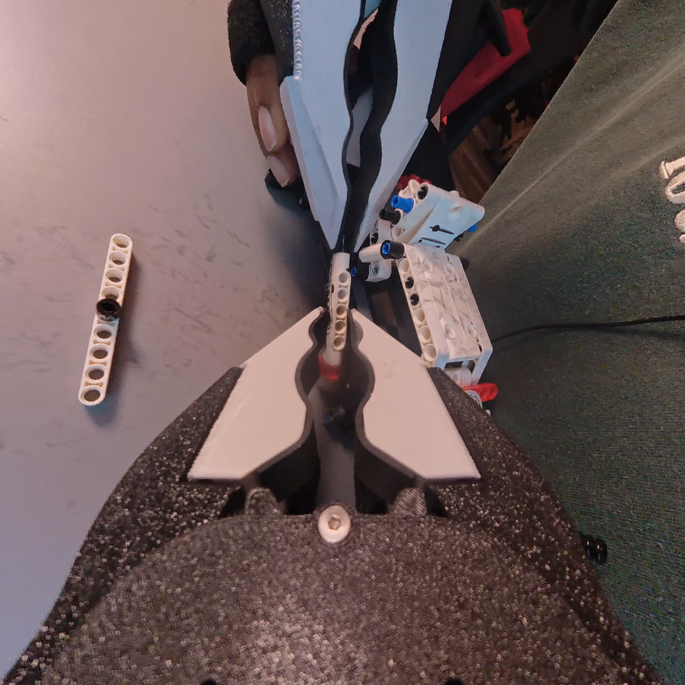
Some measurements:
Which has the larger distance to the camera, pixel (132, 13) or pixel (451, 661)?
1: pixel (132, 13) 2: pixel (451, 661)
1
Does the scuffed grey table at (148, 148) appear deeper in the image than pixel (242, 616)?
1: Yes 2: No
1
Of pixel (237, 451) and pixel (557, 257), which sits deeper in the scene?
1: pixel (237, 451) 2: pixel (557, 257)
2
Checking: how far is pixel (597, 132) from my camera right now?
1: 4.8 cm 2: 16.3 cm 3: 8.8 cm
2
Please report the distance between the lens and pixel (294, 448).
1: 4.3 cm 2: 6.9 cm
2
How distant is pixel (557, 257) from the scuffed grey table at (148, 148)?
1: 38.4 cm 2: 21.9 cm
2
